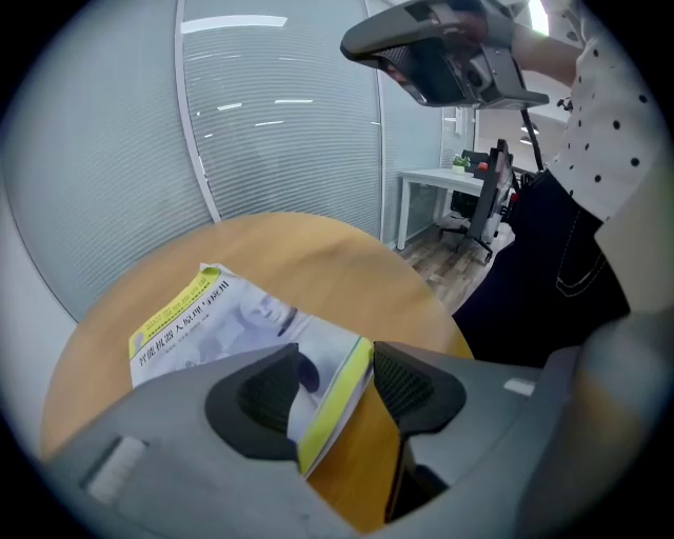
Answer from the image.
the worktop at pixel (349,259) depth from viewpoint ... 225 millimetres.
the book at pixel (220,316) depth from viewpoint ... 146 millimetres.
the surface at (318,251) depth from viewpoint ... 253 millimetres.
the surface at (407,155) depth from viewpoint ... 1131 millimetres.
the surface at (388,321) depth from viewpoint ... 141 millimetres.
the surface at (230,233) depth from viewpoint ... 388 millimetres.
